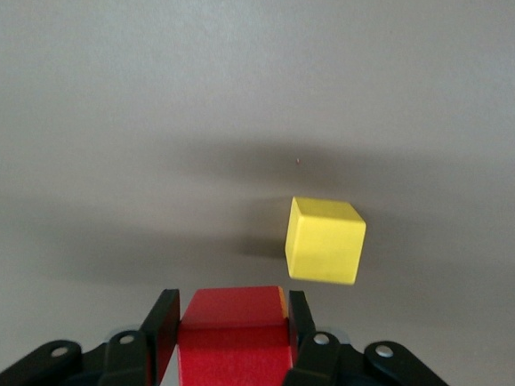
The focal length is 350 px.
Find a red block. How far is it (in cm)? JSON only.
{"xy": [235, 334], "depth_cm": 14.1}
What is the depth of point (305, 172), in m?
0.287
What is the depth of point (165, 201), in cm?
29.2
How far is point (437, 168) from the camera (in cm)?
28.7
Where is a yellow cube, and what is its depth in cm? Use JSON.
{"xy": [324, 239], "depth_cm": 25.0}
